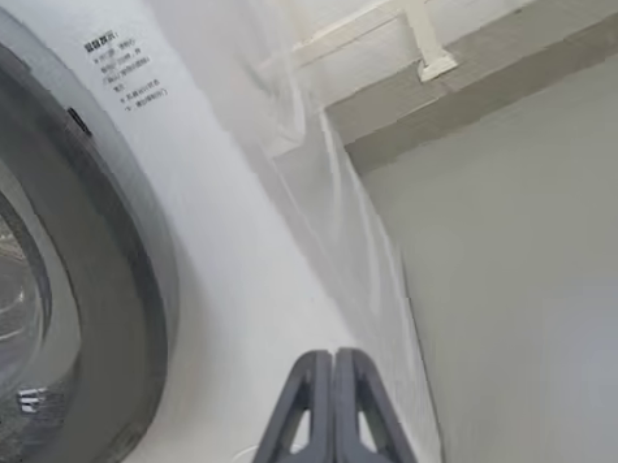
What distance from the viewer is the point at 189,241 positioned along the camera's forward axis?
0.431 m

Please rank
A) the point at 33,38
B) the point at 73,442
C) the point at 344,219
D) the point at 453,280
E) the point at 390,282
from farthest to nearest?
the point at 453,280, the point at 390,282, the point at 344,219, the point at 73,442, the point at 33,38

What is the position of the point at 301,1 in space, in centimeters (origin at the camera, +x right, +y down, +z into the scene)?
(-1.7, -42.0, 119.9)

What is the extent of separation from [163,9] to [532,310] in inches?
20.90

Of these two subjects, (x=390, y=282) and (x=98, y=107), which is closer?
(x=98, y=107)

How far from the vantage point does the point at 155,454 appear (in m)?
0.547

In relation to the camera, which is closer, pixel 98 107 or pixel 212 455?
pixel 98 107

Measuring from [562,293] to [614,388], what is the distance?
155mm

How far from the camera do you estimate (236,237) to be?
43.0cm

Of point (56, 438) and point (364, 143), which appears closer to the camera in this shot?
point (56, 438)

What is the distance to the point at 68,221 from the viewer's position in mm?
374

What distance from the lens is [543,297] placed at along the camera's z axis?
0.736m

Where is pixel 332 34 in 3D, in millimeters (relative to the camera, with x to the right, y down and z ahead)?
(39, -350, 1164)

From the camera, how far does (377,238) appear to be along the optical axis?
2.595ft

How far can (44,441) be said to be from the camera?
1.587 ft

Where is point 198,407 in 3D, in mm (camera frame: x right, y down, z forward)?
(-91, 143, 517)

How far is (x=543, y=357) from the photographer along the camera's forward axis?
2.183 ft

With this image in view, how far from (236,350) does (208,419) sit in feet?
0.267

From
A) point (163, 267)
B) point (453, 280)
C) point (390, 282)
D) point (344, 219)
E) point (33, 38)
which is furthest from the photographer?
point (453, 280)

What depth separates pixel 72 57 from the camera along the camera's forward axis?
0.366 m

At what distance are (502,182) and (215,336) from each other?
2.076 ft

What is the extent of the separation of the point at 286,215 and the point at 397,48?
917 mm

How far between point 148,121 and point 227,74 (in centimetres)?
8.7
